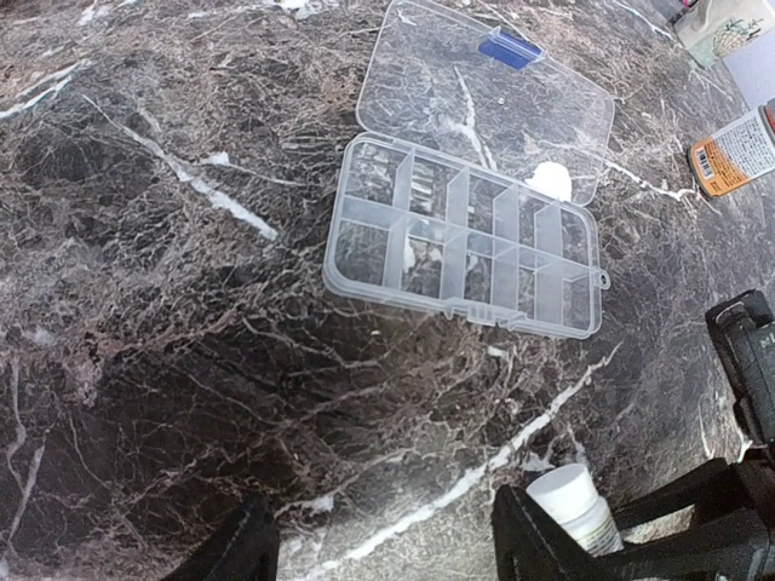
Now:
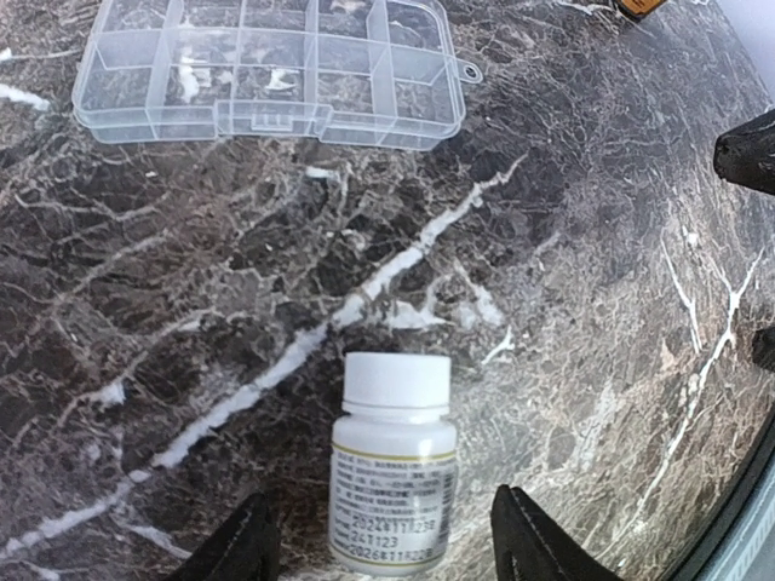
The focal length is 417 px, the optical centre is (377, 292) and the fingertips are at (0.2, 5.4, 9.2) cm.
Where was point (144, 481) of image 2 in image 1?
[334, 568]
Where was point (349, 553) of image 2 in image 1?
out of view
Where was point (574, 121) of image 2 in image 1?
[657, 310]
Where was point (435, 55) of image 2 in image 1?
[584, 268]
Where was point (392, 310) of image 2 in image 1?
[526, 458]
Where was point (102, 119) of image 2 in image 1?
[357, 289]
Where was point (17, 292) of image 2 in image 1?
[241, 409]
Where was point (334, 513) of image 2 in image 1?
out of view
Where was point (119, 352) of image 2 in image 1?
[335, 473]
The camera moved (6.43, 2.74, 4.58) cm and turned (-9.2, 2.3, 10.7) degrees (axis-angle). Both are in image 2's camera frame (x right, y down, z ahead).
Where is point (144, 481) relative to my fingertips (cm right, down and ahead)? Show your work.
In image 1: (334, 568)
Lens distortion: too large to triangulate
Depth by eye: about 10.1 cm
Right of the camera: about -6.9 cm
Down from the camera: about 5.6 cm
From the fingertips = (right, down, depth) - fingertips = (-6.9, 5.6, 10.1) - (0.2, 5.4, 9.2) = (-7.1, 0.2, 0.9) cm
Between the fingers? no
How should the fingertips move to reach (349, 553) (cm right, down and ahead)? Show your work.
In image 1: out of view, so can't triangulate
Depth by eye: about 9.1 cm
Right of the camera: about -0.7 cm
Down from the camera: about 6.6 cm
From the fingertips = (right, down, depth) - fingertips = (-0.7, 6.6, 9.1) - (0.2, 5.4, 9.2) = (-0.9, 1.2, -0.1) cm
Between the fingers? maybe
